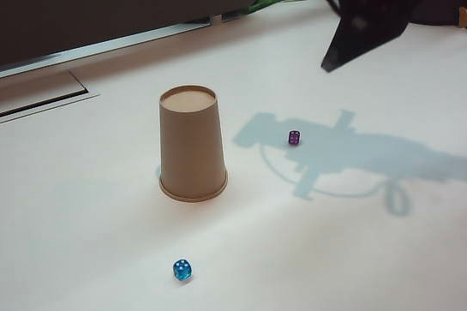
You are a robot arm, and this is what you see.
how far away is the light blue die at column 182, row 271 from the camera in this shot
In inches, please. Digits only.
12.2
In this image, is the paper cup at column 193, row 143 narrower than 1 inch?
no
Using depth, how far is the light blue die at column 182, row 271 from the dark purple die at column 295, row 136? In inches, please. Digits only.
9.0
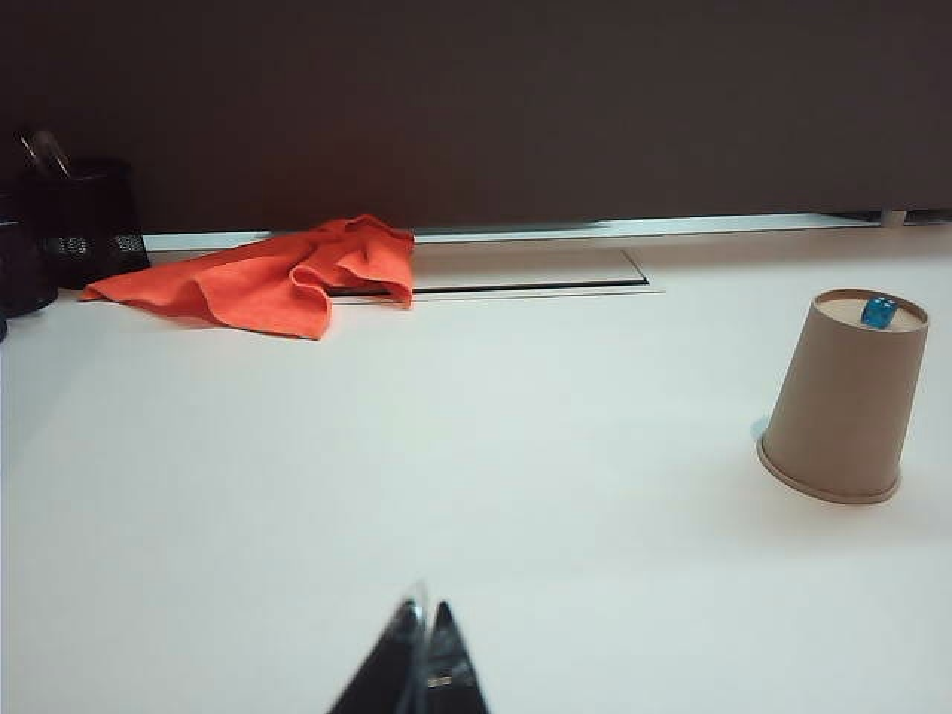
how far away is the blue die at column 881, row 314 from the camera in this shot
In inches, please. Digits only.
12.8
Using depth, how far is the cup at column 842, row 399 from the blue die at column 881, row 314? In inches, please. Digits only.
1.7
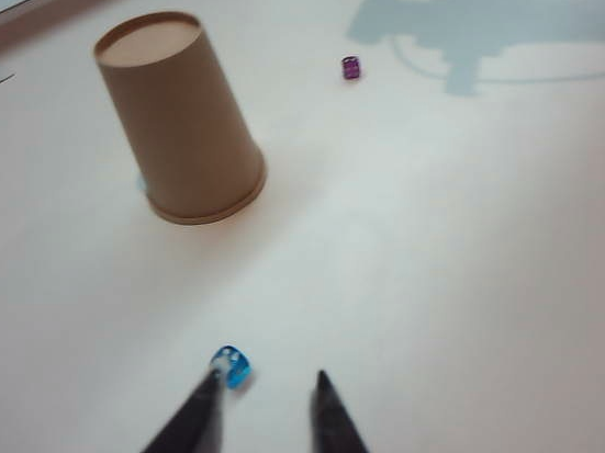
how far away is the purple die at column 351, row 68 from the camera in this shot
In inches, please. Digits only.
13.7
Using depth, how far is the light blue die at column 231, row 366 from the cup at column 180, row 123? In inches, please. Digits only.
4.4
